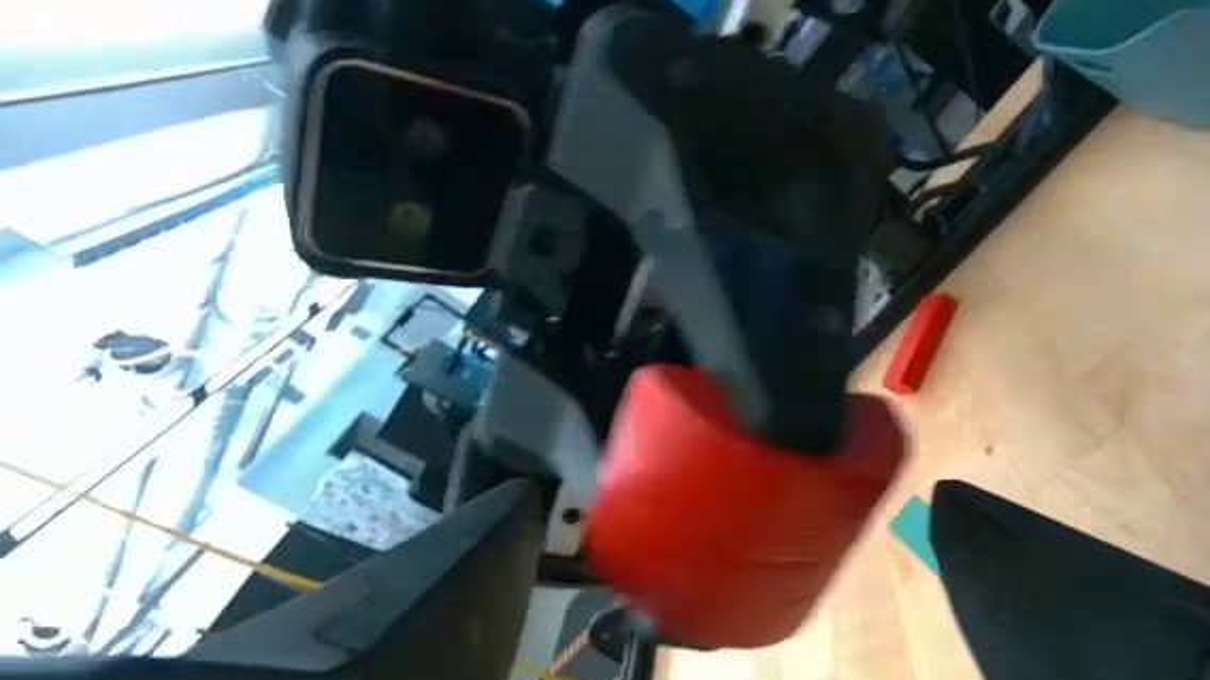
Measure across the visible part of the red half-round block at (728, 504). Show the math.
Actual span ≈ 3.3 cm
Endpoints: (602, 467), (853, 542)
Span in pixels = √((853 - 602)² + (542 - 467)²) = 262 px
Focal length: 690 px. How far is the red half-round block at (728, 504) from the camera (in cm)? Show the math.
Distance from the camera = focal length · actual span / span in pixels = 690 · 3.3 / 262 = 8.7 cm
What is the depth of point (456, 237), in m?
0.16
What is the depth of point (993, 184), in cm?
49.7
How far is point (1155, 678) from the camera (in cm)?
6.0
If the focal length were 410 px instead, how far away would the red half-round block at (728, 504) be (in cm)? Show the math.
Distance from the camera = focal length · actual span / span in pixels = 410 · 3.3 / 262 = 5.2 cm
